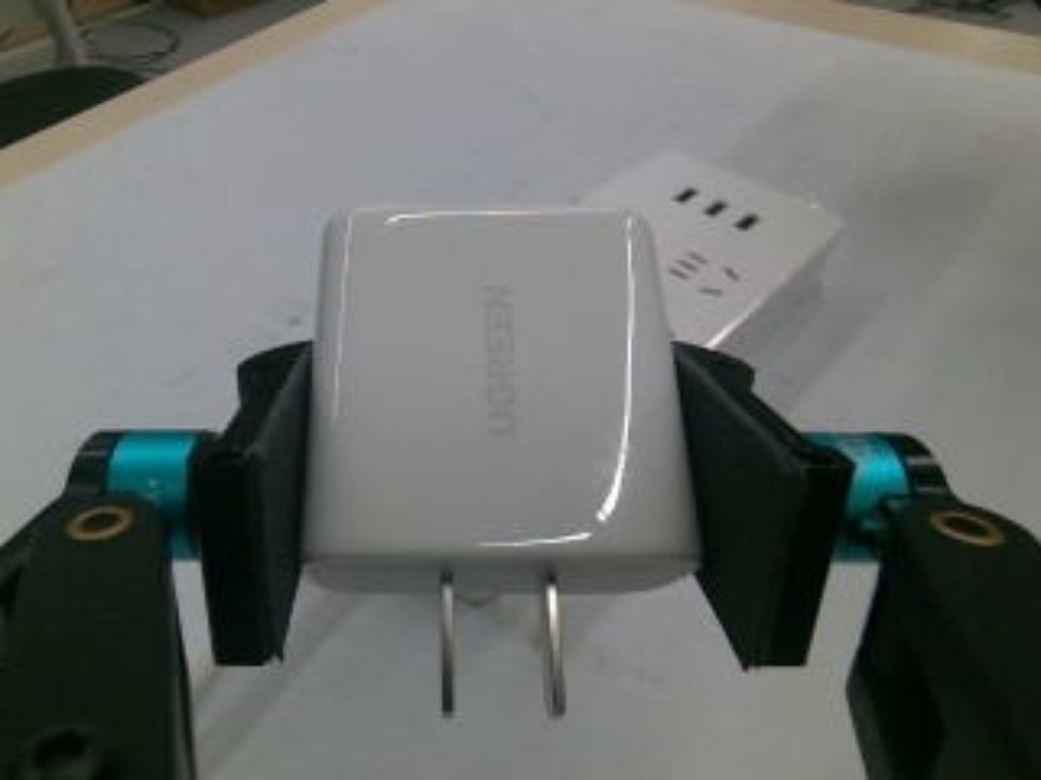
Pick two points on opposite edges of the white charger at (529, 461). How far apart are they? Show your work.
True span ≈ 4.7 cm
Edge pixels: (310, 461), (684, 461)
Span in pixels = 684 - 310 = 374 px
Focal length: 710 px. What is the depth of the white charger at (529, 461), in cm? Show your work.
Depth = focal length × true span / span in pixels = 710 × 4.7 / 374 = 8.9 cm
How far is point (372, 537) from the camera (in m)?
0.085
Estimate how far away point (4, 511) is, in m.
0.236
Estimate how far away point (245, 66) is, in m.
0.472
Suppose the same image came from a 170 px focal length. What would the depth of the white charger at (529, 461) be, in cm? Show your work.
Depth = focal length × true span / span in pixels = 170 × 4.7 / 374 = 2.1 cm
